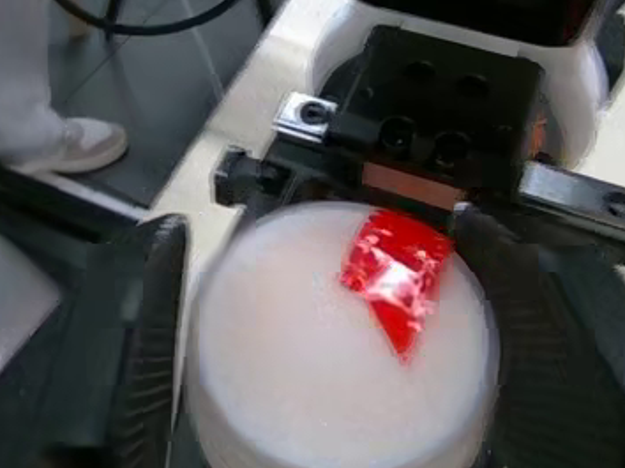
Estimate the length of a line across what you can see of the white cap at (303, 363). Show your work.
Physical span: about 3.9 cm
Edges: (190, 350), (495, 387)
Span in the image = sqrt((495 - 190)^2 + (387 - 350)^2) = 307 px
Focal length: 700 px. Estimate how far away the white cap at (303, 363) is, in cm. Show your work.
Distance = focal length * physical span / span in the image = 700 * 3.9 / 307 = 8.9 cm
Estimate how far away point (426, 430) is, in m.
0.084
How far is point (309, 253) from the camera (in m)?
0.097
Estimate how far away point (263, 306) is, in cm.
9.2
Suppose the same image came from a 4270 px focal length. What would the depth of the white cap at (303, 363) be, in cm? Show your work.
Distance = focal length * physical span / span in the image = 4270 * 3.9 / 307 = 54.2 cm
